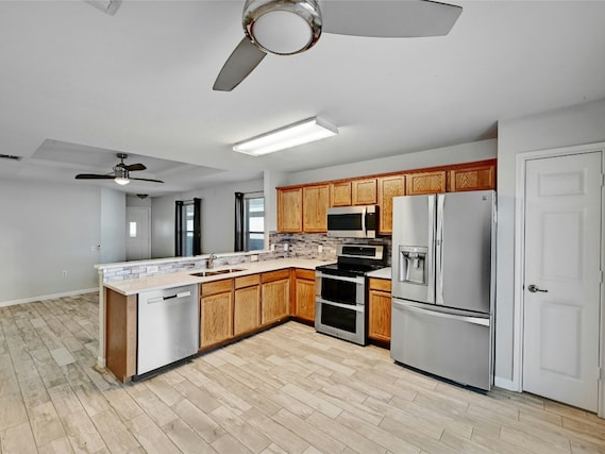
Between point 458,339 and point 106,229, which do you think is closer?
point 458,339

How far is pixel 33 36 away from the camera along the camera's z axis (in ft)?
4.65

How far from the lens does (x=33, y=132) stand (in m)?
2.73

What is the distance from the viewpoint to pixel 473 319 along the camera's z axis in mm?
2522

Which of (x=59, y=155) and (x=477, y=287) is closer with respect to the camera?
(x=477, y=287)

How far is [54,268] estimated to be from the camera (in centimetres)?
562

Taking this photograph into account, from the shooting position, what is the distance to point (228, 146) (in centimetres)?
340

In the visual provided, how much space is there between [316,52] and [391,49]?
0.41 meters

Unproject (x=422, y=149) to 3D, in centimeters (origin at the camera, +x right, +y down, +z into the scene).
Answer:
(153, -99, 360)

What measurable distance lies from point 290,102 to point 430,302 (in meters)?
2.23

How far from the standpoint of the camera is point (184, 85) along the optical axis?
1941 mm

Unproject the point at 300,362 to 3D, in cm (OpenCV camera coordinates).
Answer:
(-2, 144, 300)

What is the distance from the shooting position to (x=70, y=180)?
5.43 metres

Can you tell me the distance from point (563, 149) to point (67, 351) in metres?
5.33

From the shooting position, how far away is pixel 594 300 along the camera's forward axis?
2.20 m

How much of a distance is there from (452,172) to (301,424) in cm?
293

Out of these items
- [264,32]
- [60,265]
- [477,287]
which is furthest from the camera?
[60,265]

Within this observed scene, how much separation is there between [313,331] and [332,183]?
2.16 metres

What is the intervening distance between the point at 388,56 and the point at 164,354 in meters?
3.14

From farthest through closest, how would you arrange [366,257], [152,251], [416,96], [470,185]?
[152,251], [366,257], [470,185], [416,96]

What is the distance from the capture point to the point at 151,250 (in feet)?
27.7

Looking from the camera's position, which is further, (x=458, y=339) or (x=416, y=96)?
(x=458, y=339)

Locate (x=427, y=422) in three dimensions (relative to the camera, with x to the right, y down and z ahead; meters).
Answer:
(0.94, 1.46, 2.11)
